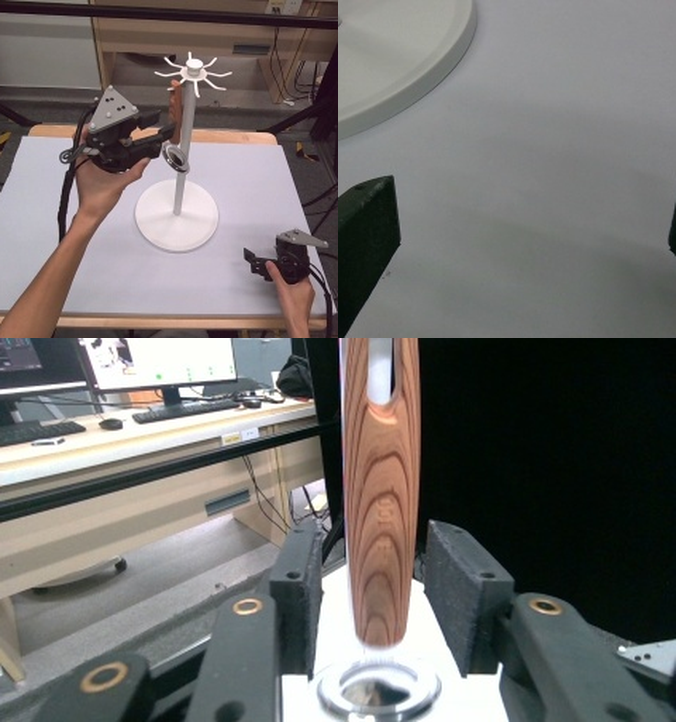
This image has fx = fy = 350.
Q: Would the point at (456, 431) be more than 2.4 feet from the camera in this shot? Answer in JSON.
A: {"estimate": true}
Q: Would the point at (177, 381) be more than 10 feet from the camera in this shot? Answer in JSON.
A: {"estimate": false}
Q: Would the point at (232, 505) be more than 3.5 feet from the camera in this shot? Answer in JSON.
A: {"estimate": true}
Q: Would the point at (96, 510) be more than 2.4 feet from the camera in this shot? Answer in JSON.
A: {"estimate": true}
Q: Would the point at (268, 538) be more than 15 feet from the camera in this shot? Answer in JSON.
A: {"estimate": false}
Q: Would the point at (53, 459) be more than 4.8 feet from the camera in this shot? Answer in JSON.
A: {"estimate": false}
